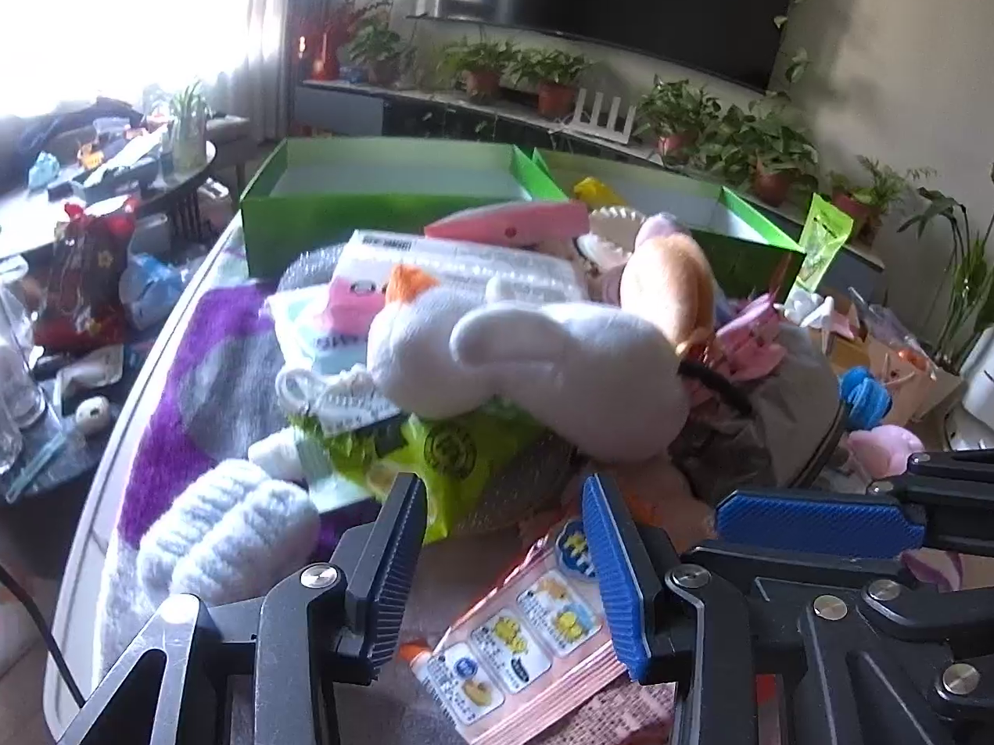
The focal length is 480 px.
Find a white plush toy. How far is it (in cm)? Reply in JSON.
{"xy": [591, 371], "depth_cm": 15.9}
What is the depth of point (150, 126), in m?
0.815
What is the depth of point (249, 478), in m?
0.180
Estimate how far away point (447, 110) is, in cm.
176.1
